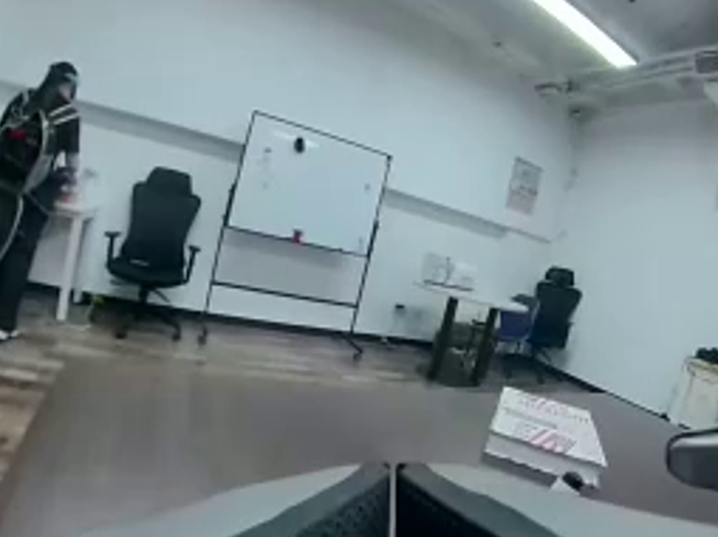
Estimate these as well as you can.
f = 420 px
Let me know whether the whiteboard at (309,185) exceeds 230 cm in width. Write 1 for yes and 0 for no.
0
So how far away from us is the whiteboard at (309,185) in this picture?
About 327.4 cm
